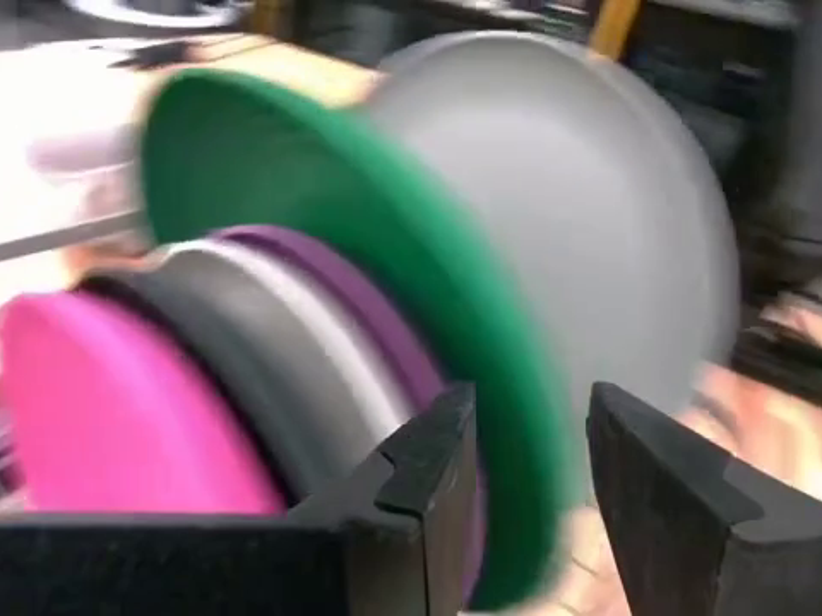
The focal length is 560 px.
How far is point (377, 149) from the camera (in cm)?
14.4
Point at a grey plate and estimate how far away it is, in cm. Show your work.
Position in the image: (627, 211)
Edges: (462, 34), (701, 365)
Apparent size = √((701 − 462)² + (365 − 34)²) = 408 px
Real size ≈ 20.6 cm
Distance from the camera = focal length × real size ÷ apparent size = 560 × 20.6 ÷ 408 = 28.3 cm
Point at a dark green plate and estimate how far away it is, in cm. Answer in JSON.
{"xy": [259, 159], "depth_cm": 19.5}
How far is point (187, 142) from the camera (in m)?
0.208
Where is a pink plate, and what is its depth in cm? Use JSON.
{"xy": [129, 438], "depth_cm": 14.5}
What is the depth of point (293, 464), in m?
0.142
